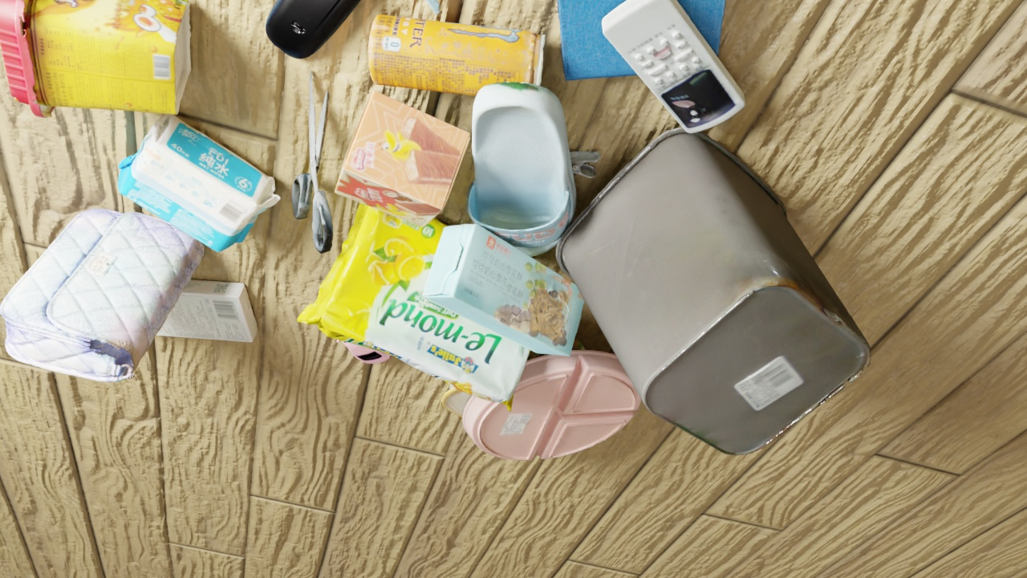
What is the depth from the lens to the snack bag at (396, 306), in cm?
78.4
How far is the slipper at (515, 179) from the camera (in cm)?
68.5
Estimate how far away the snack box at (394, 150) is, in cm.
67.7
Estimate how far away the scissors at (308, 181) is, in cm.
71.9
